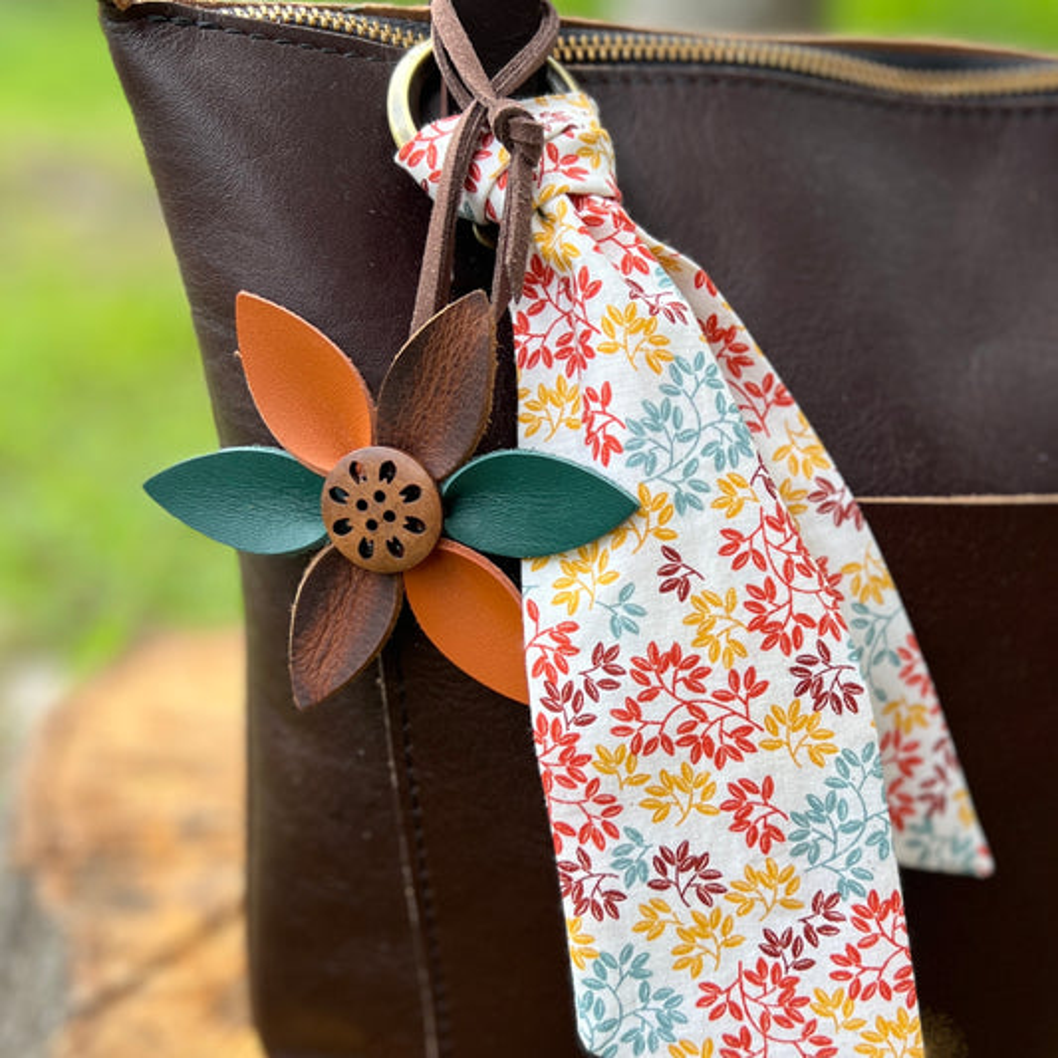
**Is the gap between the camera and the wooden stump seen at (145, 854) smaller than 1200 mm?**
Yes

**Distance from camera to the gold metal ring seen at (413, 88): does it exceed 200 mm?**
Yes

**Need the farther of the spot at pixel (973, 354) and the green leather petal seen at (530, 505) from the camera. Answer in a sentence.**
Checking the spot at pixel (973, 354) against the green leather petal seen at (530, 505), the farther from the camera turns out to be the spot at pixel (973, 354).

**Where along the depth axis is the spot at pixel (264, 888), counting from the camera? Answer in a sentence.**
The distance between the lens and the spot at pixel (264, 888) is 442 mm.

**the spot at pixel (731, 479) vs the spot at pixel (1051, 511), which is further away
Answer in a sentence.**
Of the pair the spot at pixel (731, 479) and the spot at pixel (1051, 511), the one farther out is the spot at pixel (1051, 511).

